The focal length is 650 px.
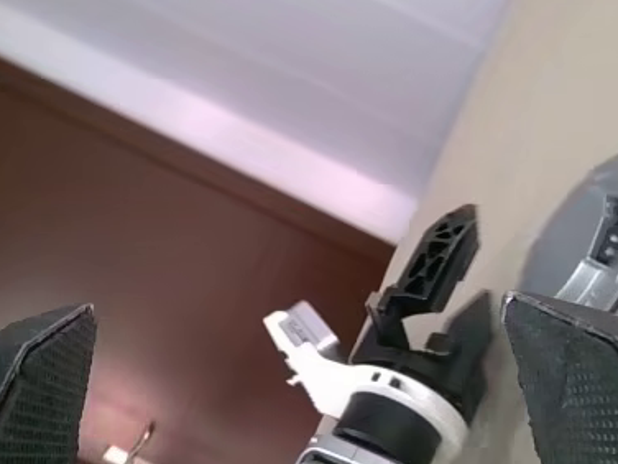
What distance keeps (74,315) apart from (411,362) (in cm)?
24.4

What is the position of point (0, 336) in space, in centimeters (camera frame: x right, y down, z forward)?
(-3.8, 1.3, 7.7)

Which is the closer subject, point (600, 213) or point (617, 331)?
point (617, 331)

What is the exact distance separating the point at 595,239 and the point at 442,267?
100 millimetres

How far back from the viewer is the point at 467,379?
32.7 cm

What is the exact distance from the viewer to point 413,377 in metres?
0.303

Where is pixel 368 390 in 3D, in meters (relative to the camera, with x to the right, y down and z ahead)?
(0.027, 0.072, 0.298)

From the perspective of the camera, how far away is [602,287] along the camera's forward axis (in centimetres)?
26.7

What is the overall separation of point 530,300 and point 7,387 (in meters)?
0.073

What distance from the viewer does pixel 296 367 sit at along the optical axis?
369mm

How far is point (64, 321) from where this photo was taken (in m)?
0.088

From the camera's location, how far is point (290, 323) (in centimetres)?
37.6

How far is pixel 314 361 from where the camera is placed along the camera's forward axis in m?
0.352

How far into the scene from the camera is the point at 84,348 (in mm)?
95

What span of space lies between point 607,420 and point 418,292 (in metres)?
0.284

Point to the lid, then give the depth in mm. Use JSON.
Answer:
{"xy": [612, 227], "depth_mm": 271}
